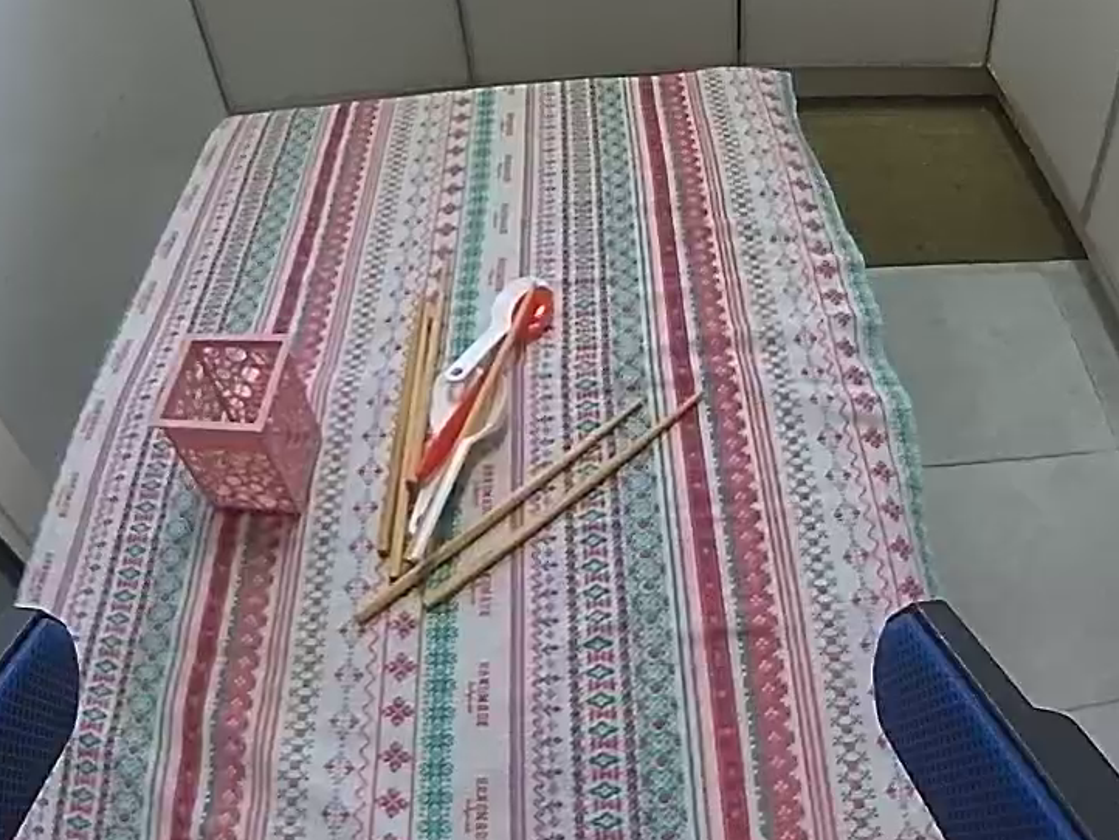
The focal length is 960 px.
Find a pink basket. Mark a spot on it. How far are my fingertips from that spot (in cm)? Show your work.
Where the fingertips would meet: pixel (489, 603), depth ≈ 12.9 cm
Pink basket: pixel (239, 436), depth ≈ 57.2 cm
Forward = object depth - fingertip depth = 57.2 - 12.9 = 44.3 cm
Right of the fingertips ≈ -15.0 cm
Down from the fingertips ≈ 2.2 cm
Distance = √(forward² + right² + down²) = √(44.3² + (-15.0)² + 2.2²) = 46.8 cm
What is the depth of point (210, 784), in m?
0.51
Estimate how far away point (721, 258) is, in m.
0.76
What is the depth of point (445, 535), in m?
0.61
